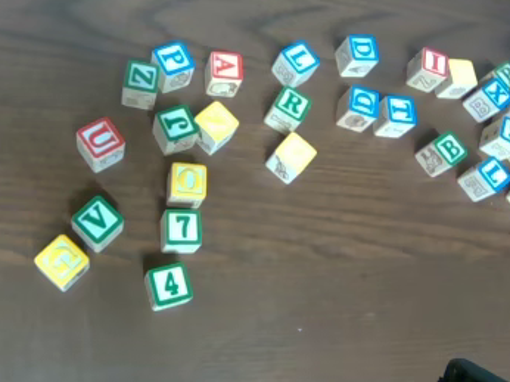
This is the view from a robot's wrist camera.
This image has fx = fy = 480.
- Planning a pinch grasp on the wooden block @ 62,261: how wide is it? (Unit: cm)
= 3.4
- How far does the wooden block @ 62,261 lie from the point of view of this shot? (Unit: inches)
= 14.3
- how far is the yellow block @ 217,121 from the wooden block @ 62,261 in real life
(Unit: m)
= 0.179
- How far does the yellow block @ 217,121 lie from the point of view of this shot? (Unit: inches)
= 16.8
